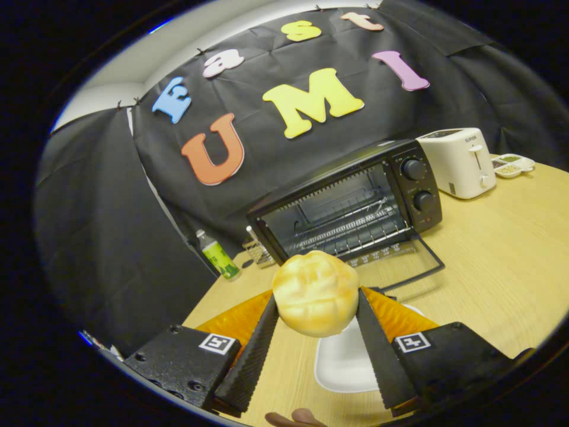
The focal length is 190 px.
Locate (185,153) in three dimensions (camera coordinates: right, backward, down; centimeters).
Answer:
(-48.2, -80.5, -32.3)

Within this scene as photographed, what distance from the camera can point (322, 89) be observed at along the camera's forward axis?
60.4 cm

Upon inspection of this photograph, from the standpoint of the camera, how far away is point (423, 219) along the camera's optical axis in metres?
0.275

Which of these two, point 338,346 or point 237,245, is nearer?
point 338,346

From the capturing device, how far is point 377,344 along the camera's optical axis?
2.62 inches

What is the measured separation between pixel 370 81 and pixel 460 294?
831mm

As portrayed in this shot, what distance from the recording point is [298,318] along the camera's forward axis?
107 millimetres

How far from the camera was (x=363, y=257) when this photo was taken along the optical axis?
13.30 inches

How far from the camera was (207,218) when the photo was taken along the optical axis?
0.863m

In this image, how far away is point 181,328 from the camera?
2.71 inches

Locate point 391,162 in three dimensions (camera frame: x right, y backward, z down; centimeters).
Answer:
(15.9, -25.4, -9.1)

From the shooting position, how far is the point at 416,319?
0.072m

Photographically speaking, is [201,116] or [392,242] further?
[201,116]

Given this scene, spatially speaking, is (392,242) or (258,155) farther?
(258,155)

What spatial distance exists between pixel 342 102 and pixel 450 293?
747 millimetres

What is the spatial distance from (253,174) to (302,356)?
2.315 feet

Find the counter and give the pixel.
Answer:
[527, 249]

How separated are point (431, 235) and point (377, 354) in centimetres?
31.4
